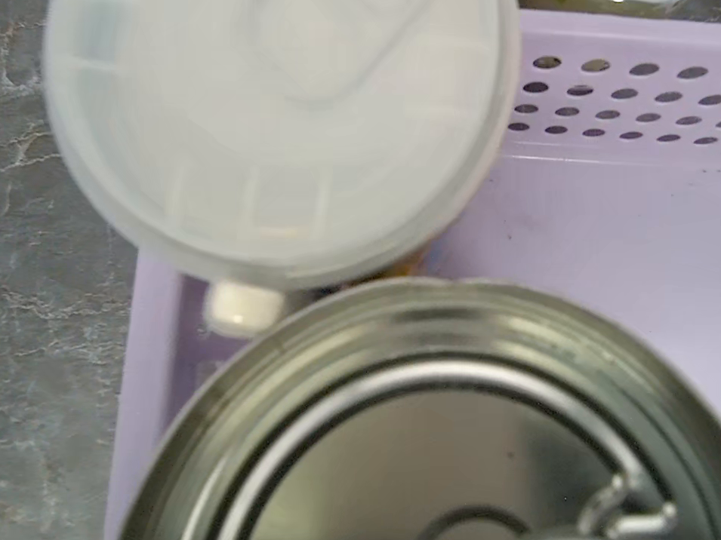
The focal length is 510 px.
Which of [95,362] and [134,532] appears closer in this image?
[134,532]

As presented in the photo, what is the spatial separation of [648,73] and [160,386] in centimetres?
15.9

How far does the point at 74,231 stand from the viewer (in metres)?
0.23

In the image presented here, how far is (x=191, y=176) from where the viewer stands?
7.3 centimetres

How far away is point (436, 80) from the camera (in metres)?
0.07

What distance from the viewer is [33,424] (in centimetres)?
22.4

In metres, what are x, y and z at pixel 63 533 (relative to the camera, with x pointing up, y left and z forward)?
(-0.094, 0.111, 0.219)

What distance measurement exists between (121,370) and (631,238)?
21.3 cm

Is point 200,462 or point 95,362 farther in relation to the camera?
point 95,362

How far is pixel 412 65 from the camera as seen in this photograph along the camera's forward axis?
2.77 inches

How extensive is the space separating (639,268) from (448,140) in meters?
0.17

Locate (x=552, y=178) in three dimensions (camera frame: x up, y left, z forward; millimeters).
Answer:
(36, -81, 203)

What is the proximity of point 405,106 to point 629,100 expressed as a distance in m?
0.13

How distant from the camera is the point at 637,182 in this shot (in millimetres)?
198

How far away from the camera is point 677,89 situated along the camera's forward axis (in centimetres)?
15.2

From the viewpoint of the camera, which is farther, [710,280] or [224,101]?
[710,280]

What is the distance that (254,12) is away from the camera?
73 mm

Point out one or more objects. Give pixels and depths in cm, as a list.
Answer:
- white lid (276, 47): 7.3 cm
